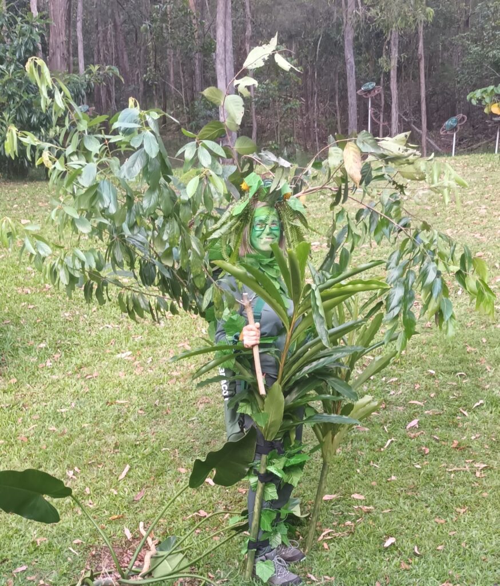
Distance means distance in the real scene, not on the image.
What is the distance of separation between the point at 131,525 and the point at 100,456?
2.45ft

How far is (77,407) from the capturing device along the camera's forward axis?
14.1 ft

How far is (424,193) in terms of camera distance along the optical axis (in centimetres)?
222

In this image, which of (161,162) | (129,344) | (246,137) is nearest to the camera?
(161,162)

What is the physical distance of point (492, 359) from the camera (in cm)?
455

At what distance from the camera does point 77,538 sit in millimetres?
2957

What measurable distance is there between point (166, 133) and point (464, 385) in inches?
677

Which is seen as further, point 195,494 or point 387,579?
point 195,494

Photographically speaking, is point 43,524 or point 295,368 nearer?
point 295,368

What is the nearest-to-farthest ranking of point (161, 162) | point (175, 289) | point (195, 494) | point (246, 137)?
point (161, 162), point (246, 137), point (175, 289), point (195, 494)

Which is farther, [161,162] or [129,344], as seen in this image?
[129,344]

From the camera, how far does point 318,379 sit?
242 centimetres

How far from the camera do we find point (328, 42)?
2103 cm

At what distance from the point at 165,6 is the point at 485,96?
1657 cm

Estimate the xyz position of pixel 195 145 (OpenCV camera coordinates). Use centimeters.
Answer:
(-18, -49, 194)

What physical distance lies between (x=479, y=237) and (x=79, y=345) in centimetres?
485

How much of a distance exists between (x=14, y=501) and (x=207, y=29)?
2119 centimetres

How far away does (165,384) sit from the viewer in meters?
4.63

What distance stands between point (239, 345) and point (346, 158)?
0.81 meters

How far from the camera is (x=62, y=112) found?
2180mm

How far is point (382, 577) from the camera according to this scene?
8.66 ft

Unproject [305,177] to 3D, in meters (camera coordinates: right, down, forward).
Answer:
(0.25, -0.52, 2.63)

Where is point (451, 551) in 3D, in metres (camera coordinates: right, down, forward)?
(0.94, 1.21, 2.76)
